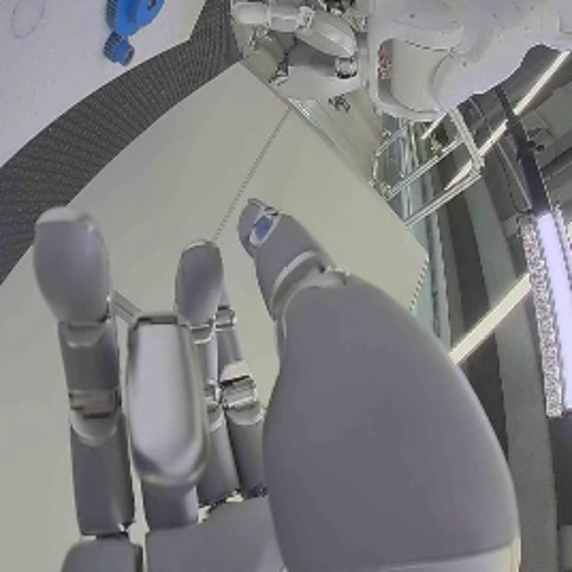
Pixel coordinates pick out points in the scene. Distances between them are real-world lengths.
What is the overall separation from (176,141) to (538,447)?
2778mm

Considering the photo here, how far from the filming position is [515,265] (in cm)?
191.7

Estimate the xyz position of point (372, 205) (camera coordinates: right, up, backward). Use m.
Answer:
(0.469, 0.356, -1.527)

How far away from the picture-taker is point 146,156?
1.115 m

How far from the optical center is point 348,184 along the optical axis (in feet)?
4.842

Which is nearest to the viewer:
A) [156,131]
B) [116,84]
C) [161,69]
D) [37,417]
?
[116,84]

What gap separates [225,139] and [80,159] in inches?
44.23

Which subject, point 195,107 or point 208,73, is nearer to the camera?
point 208,73

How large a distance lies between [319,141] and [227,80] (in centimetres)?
50.9

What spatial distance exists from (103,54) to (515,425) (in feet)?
8.709

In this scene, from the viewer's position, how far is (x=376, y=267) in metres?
1.580

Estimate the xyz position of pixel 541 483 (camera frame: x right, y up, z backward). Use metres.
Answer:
(1.848, -1.086, -1.374)

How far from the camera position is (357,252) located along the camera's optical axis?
1535 mm

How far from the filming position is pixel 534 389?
1.683 m

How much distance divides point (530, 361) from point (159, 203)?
268.6 cm

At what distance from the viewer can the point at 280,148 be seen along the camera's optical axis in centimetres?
137.2

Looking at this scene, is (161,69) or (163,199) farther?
(163,199)

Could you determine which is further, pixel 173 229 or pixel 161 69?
pixel 173 229

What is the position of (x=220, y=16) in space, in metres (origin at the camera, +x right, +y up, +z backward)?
(-0.097, 0.324, -0.361)

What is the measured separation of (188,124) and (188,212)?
322 millimetres

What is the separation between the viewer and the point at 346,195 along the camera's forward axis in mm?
1479

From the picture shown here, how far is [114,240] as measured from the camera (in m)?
1.060

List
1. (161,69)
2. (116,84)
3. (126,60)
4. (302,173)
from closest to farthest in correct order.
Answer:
(126,60) → (116,84) → (161,69) → (302,173)
